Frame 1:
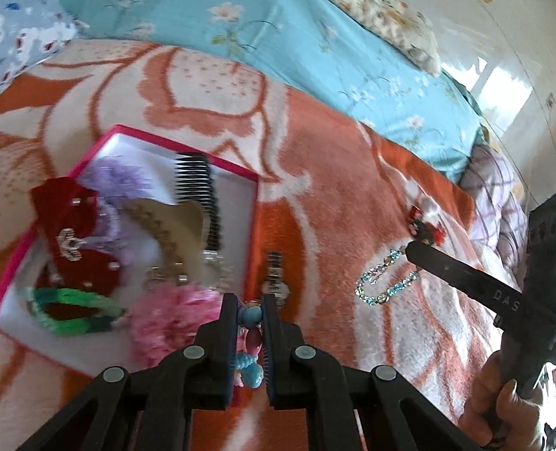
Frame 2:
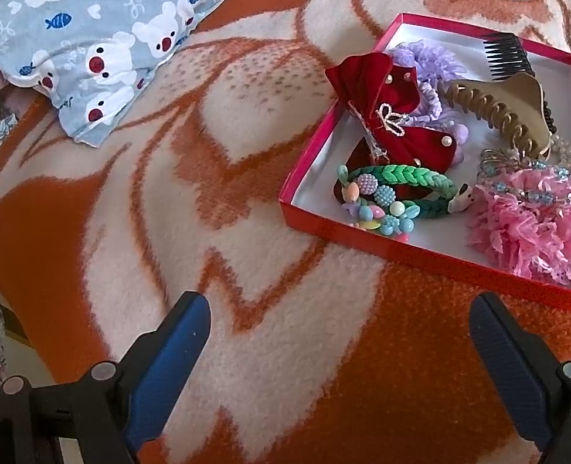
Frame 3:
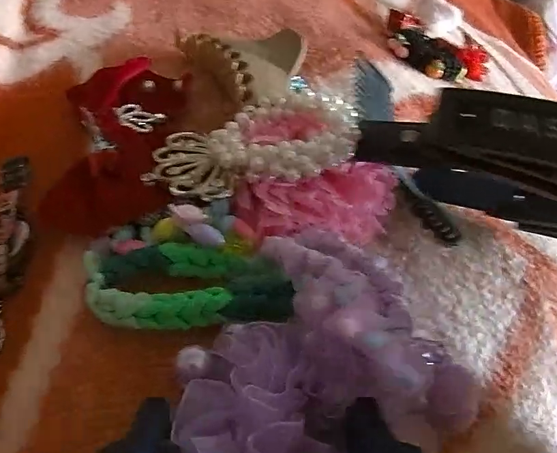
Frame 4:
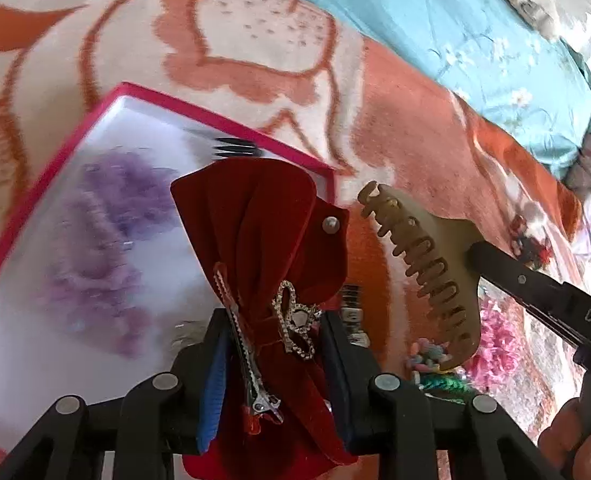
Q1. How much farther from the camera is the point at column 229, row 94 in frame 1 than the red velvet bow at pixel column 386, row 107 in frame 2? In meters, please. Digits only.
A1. 0.215

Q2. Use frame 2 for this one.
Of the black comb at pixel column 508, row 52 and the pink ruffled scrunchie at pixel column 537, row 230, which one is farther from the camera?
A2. black comb

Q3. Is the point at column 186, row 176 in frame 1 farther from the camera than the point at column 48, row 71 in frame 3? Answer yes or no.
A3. Yes

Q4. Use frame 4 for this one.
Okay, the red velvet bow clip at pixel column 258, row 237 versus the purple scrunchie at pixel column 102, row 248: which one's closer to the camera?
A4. red velvet bow clip

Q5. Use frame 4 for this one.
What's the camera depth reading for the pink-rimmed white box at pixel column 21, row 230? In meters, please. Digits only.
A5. 0.152

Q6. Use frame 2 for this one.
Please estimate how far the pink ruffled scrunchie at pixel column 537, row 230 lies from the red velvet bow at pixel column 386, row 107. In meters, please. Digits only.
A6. 0.138

